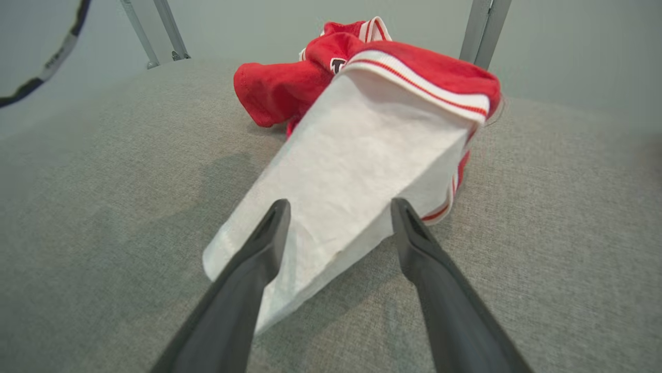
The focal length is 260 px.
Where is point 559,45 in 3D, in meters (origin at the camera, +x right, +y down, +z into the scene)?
(0.449, -0.274, 0.480)

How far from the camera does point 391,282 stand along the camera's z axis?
14.5 cm

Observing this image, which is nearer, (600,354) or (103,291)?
(600,354)

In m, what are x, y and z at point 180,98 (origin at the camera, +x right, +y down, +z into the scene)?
(-0.212, -0.122, 0.356)

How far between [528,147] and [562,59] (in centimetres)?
45.3

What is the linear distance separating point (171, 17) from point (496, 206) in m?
1.12

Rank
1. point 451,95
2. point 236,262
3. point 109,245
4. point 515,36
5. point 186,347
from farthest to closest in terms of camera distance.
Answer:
1. point 515,36
2. point 109,245
3. point 451,95
4. point 236,262
5. point 186,347

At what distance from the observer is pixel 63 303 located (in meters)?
0.17

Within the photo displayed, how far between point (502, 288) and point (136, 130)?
386mm

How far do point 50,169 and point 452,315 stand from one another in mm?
404

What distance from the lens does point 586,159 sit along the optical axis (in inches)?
8.14

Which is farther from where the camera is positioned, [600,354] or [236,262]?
[600,354]

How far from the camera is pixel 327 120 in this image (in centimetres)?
11.6

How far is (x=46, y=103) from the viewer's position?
0.65 m

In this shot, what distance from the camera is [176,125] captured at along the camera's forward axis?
297 mm

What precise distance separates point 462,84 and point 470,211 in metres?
0.10

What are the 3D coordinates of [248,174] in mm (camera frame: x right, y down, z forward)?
(-71, -9, 221)

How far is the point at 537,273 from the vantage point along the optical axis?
141 millimetres

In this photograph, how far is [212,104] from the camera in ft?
1.08

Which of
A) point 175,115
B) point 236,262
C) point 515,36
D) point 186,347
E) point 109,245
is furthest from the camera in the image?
point 515,36

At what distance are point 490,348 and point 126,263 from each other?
21.8 centimetres

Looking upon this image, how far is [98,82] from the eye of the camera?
0.75 meters

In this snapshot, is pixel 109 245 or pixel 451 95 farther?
pixel 109 245
